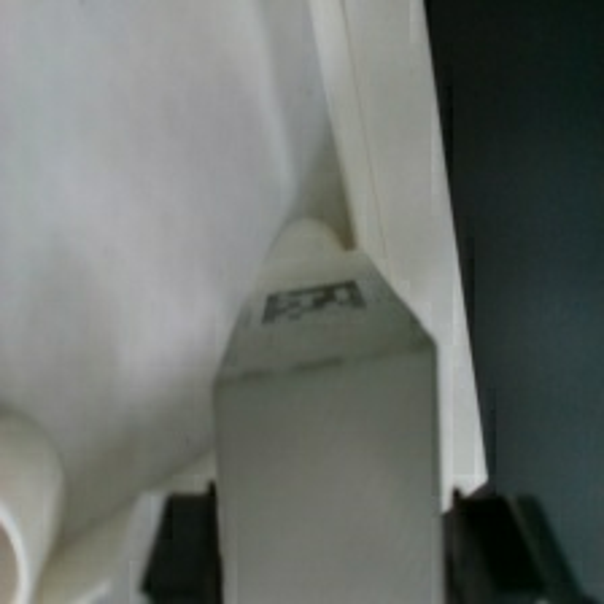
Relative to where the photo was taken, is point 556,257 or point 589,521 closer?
point 556,257

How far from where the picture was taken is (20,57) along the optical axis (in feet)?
0.442

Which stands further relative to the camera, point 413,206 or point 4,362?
point 4,362

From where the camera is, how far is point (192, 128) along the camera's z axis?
0.467 feet

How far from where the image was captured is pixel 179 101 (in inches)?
5.53

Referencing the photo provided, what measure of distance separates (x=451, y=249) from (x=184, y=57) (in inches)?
3.59

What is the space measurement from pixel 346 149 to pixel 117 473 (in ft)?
0.365

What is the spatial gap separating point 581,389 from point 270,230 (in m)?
0.131

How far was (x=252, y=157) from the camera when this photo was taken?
14.6cm

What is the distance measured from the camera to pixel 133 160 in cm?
14.3

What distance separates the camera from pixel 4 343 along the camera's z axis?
0.493 ft

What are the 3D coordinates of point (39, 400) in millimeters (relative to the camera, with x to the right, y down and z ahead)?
(-97, 21, 155)

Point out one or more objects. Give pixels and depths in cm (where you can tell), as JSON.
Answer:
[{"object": "panel", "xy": [136, 244], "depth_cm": 14.8}, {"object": "leg", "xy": [324, 405]}]

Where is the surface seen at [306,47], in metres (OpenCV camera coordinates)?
(0.000, -0.046, 0.140)

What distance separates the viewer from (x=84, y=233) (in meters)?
0.146

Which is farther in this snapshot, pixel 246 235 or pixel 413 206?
pixel 246 235

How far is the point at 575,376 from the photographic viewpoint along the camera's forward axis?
0.172 metres

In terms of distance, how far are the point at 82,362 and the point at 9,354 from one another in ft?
0.082
